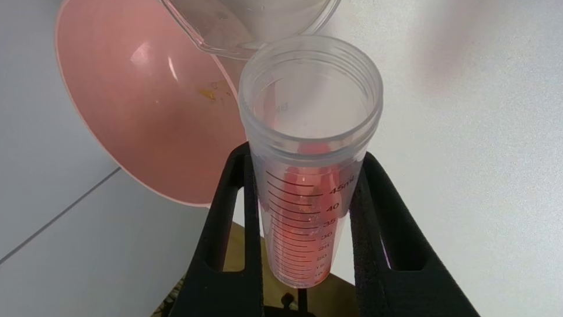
Could you check which is nearer to the camera, the bowl seen at (145, 107) or the surface at (101, 309)? The bowl seen at (145, 107).
What's the depth of the surface at (131, 292) in this frame? Approximately 22.9 inches.
Estimate the depth separation of the surface at (90, 258) relative to the surface at (551, 26). Approximately 10.9 inches.
For this image, determine the depth of the surface at (30, 176). Approximately 13.1 inches.
Which sits in front relative to the camera, the surface at (111, 290) or the surface at (200, 166)? The surface at (200, 166).
Could you tell me how far apart the bowl seen at (145, 107) and the surface at (111, 290) really are? Approximately 14.0 inches.
